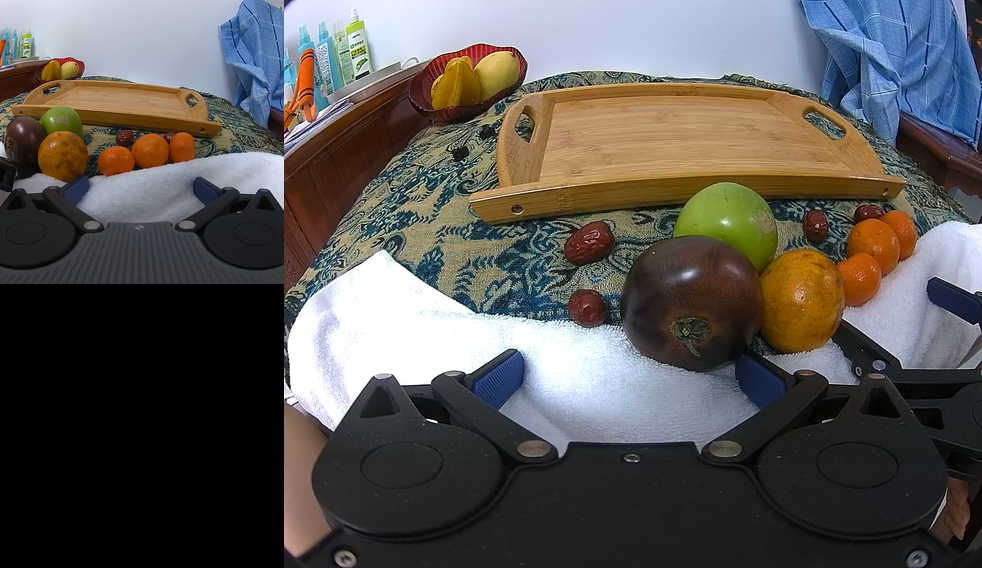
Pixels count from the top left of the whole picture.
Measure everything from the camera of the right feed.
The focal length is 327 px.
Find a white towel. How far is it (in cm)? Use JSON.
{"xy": [414, 315], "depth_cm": 16.0}
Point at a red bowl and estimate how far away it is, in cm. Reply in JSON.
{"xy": [428, 101], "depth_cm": 41.7}
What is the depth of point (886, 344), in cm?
13.9
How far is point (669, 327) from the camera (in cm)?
13.2
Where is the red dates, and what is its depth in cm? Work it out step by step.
Position in the image: (589, 243)
Edge pixels: (565, 257), (612, 232)
Apparent size = √((612 − 565)² + (257 − 232)²) = 53 px
Real size ≈ 3.1 cm
Distance from the camera = focal length × real size ÷ apparent size = 327 × 3.1 ÷ 53 = 19.1 cm
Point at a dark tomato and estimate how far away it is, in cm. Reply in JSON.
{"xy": [689, 301], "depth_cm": 12.6}
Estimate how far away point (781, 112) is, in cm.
37.2
